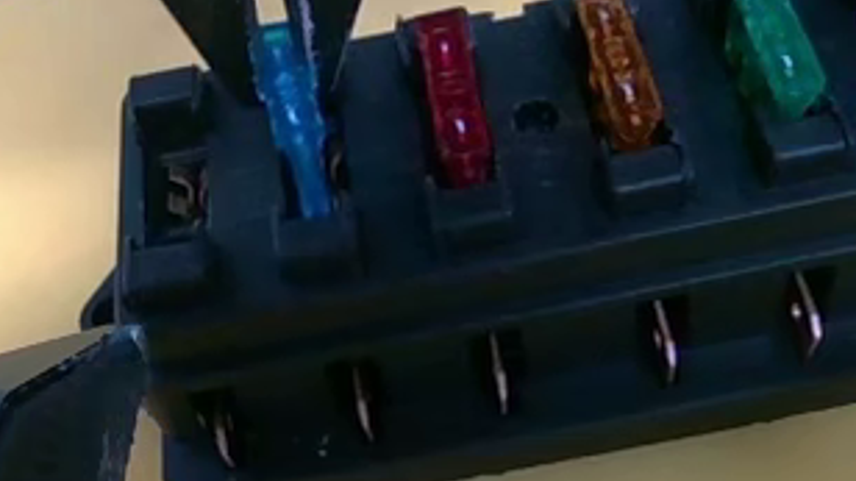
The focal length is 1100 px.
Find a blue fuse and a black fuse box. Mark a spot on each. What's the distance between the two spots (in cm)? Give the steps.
Blue fuse: pixel (282, 68), depth ≈ 11.6 cm
Black fuse box: pixel (585, 304), depth ≈ 11.8 cm
Difference in the image plane ≈ 4.1 cm
Depth difference = 11.8 − 11.6 = 0.2 cm
Total distance = √(difference in the image plane² + depth difference²) = √(4.1² + 0.2²) = 4.1 cm
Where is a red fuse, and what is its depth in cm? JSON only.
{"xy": [443, 34], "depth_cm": 12.5}
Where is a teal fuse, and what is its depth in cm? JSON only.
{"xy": [768, 48], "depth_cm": 12.0}
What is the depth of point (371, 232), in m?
0.117
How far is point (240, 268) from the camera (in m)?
0.115
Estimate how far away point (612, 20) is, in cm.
12.5
